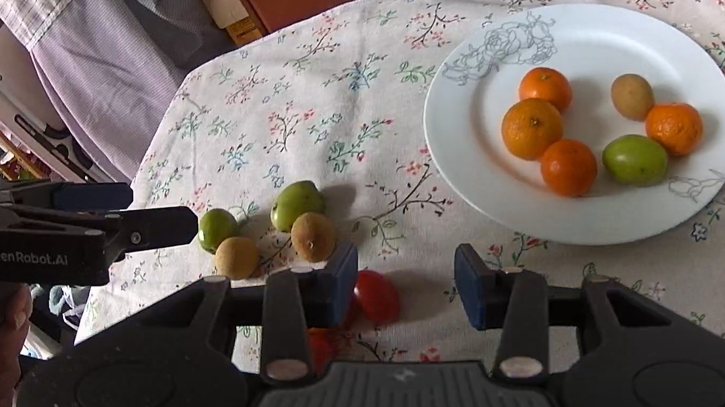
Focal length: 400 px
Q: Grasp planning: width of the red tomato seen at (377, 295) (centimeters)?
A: 2.0 centimeters
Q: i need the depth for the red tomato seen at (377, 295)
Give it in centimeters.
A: 19.0 centimeters
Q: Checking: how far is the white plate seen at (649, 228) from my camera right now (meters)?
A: 0.164 meters
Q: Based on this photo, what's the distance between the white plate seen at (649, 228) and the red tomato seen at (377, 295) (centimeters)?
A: 13.8 centimeters
